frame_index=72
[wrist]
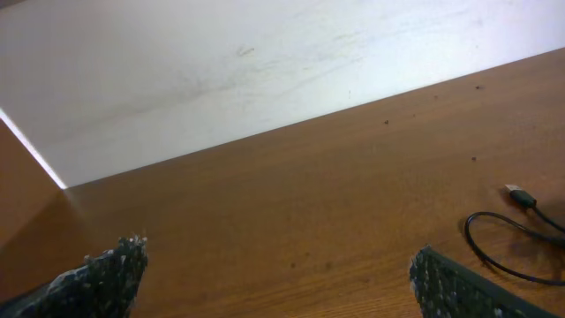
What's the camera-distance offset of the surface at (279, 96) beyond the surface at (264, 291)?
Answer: approx. 312 mm
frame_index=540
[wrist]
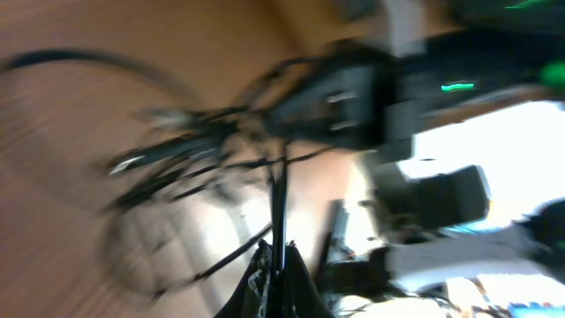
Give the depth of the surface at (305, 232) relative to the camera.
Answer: approx. 566 mm
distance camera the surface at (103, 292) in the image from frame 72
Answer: approx. 75 mm
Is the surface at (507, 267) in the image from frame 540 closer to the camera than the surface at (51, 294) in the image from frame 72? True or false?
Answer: false
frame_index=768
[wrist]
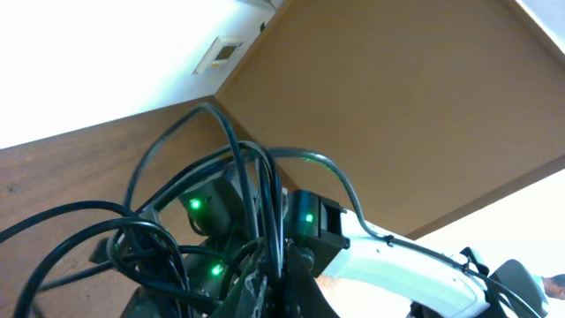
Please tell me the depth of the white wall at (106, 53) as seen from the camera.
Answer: approx. 492 mm
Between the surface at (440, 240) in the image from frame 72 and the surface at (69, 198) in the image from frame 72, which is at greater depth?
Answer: the surface at (69, 198) in the image from frame 72
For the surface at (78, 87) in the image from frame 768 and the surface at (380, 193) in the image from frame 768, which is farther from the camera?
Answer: the surface at (380, 193) in the image from frame 768
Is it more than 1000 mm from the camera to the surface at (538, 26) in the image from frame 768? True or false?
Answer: false
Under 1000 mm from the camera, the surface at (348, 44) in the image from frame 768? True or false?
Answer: true
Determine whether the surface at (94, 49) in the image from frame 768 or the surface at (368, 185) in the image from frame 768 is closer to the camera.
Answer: the surface at (94, 49) in the image from frame 768
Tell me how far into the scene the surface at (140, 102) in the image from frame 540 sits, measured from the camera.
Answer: approx. 373 mm
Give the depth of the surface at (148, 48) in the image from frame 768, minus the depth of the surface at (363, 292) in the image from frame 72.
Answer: 306 mm
